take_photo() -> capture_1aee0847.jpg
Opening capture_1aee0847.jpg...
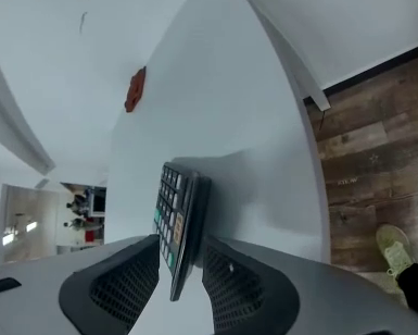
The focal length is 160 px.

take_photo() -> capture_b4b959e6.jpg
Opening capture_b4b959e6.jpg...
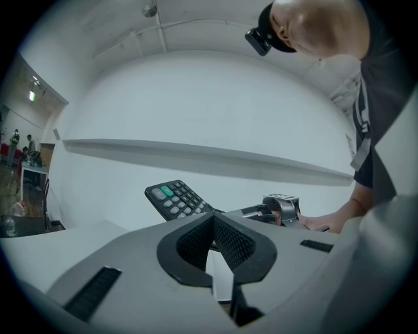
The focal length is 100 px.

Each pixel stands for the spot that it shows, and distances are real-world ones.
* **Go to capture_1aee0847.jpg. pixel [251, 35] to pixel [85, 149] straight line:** 139.7 cm.
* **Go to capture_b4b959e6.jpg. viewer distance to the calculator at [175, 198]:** 14.3 cm.
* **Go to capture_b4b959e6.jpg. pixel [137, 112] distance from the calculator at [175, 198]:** 80.4 cm.
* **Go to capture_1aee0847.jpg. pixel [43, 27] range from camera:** 20.0 cm.
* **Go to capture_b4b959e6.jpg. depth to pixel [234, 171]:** 67.2 cm.
